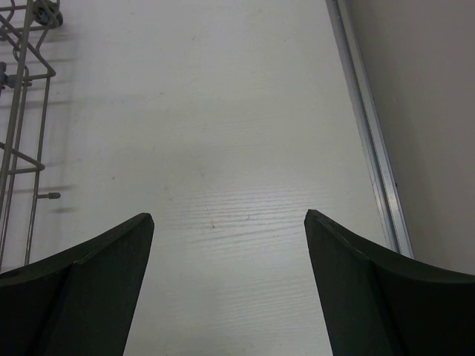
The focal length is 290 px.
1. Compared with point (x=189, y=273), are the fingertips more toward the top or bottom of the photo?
top
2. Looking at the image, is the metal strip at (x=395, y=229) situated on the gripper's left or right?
right
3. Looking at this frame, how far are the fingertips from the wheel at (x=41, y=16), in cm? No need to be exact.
39 cm
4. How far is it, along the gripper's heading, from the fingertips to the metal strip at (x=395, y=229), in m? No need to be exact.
0.08 m
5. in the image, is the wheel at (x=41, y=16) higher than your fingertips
yes
